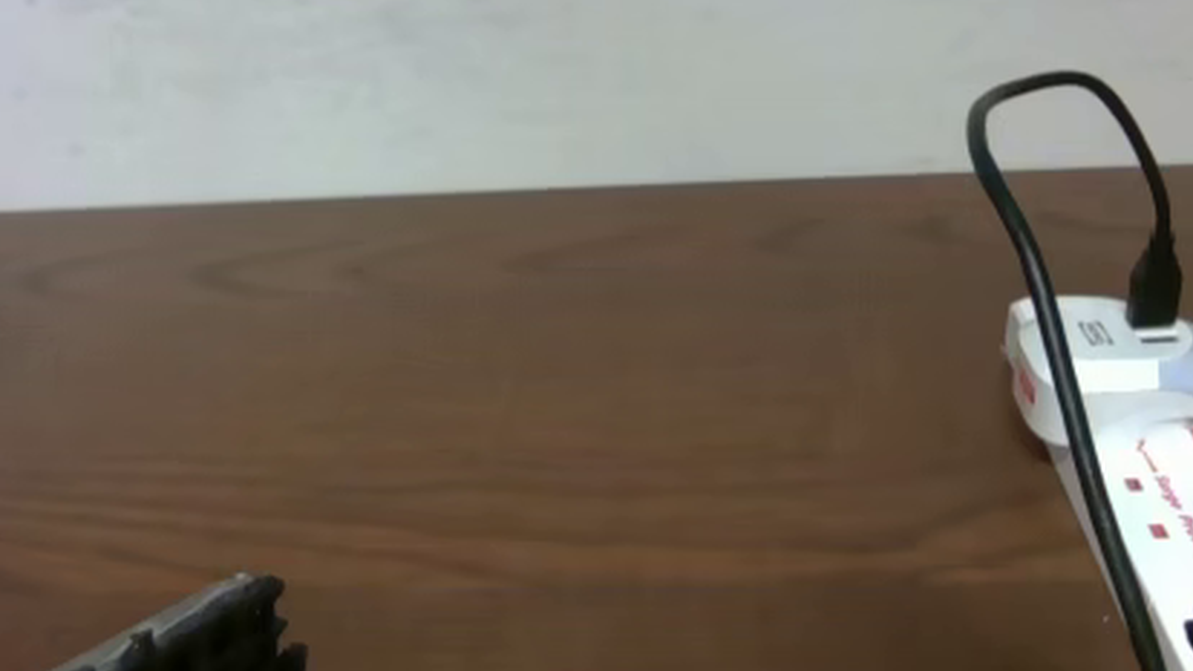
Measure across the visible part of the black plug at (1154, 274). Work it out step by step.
Real span ≈ 3.3 cm
Edge pixels: (1154, 234), (1154, 326)
Span in pixels = 326 − 234 = 92 px
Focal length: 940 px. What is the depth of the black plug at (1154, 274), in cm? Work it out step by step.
Distance = focal length × real span / span in pixels = 940 × 3.3 / 92 = 33.7 cm
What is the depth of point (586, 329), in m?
0.471
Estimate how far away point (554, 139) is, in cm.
61.3
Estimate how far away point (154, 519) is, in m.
0.369
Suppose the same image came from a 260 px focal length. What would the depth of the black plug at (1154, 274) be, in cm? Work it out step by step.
Distance = focal length × real span / span in pixels = 260 × 3.3 / 92 = 9.3 cm
